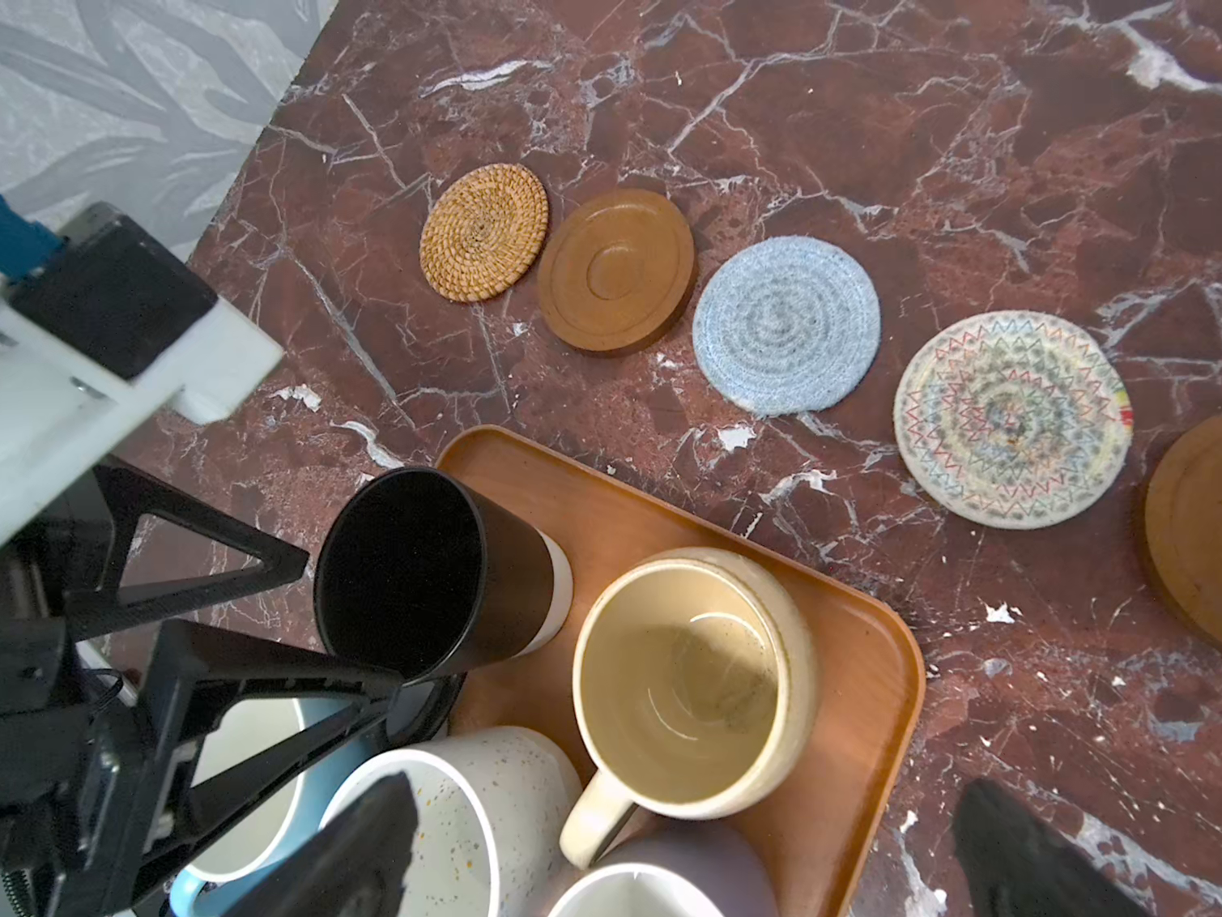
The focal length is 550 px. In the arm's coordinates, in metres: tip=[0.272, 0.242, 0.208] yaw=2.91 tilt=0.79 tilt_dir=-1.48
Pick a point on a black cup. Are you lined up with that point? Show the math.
Black cup: at (434, 582)
Spot straight below the gripper: (761, 726)
Gap right in the picture ≈ -0.183 m
Gap up in the picture ≈ 0.060 m
Picture right, in the arm's axes = (cos(yaw), sin(yaw)) = (cos(2.91), sin(2.91)) = (-0.973, 0.230)
Picture up, in the arm's axes = (-sin(yaw), cos(yaw)) = (-0.230, -0.973)
Move = gap right × picture right + gap up × picture up = -0.183 × (-0.973, 0.230) + 0.060 × (-0.230, -0.973) = (0.164, -0.100) m
Target = tip + move = (0.272, 0.242) + (0.164, -0.100) = (0.436, 0.142) m
Distance to move = √(0.164² + (-0.100)²) = 0.192 m
Lined up (within 0.02 m)? 0.192 ≥ 0.02, so no
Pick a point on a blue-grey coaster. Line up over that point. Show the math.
Blue-grey coaster: at (785, 332)
Spot straight below the gripper: (761, 726)
Gap right in the picture ≈ 0.010 m
Gap up in the picture ≈ 0.191 m
Picture right, in the arm's axes = (cos(yaw), sin(yaw)) = (cos(2.91), sin(2.91)) = (-0.973, 0.230)
Picture up, in the arm's axes = (-sin(yaw), cos(yaw)) = (-0.230, -0.973)
Move = gap right × picture right + gap up × picture up = 0.010 × (-0.973, 0.230) + 0.191 × (-0.230, -0.973) = (-0.054, -0.184) m
Target = tip + move = (0.272, 0.242) + (-0.054, -0.184) = (0.218, 0.058) m
Distance to move = √((-0.054)² + (-0.184)²) = 0.192 m
Lined up before the move (within 0.02 m)? 0.192 ≥ 0.02, so no
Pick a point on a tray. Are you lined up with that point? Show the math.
Tray: at (806, 828)
Spot straight below the gripper: (761, 726)
Gap right in the picture ≈ 0.006 m
Gap up in the picture ≈ -0.051 m
Picture right, in the arm's axes = (cos(yaw), sin(yaw)) = (cos(2.91), sin(2.91)) = (-0.973, 0.230)
Picture up, in the arm's axes = (-sin(yaw), cos(yaw)) = (-0.230, -0.973)
Move = gap right × picture right + gap up × picture up = 0.006 × (-0.973, 0.230) + (-0.051) × (-0.230, -0.973) = (0.006, 0.051) m
Target = tip + move = (0.272, 0.242) + (0.006, 0.051) = (0.278, 0.293) m
Distance to move = √(0.006² + 0.051²) = 0.051 m
Lined up (within 0.02 m)? 0.051 ≥ 0.02, so no
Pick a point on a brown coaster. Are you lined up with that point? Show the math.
Brown coaster: at (483, 234)
Spot straight below the gripper: (761, 726)
Gap right in the picture ≈ -0.202 m
Gap up in the picture ≈ 0.301 m
Picture right, in the arm's axes = (cos(yaw), sin(yaw)) = (cos(2.91), sin(2.91)) = (-0.973, 0.230)
Picture up, in the arm's axes = (-sin(yaw), cos(yaw)) = (-0.230, -0.973)
Move = gap right × picture right + gap up × picture up = -0.202 × (-0.973, 0.230) + 0.301 × (-0.230, -0.973) = (0.127, -0.339) m
Target = tip + move = (0.272, 0.242) + (0.127, -0.339) = (0.399, -0.097) m
Distance to move = √(0.127² + (-0.339)²) = 0.362 m
Lined up (within 0.02 m)? 0.362 ≥ 0.02, so no
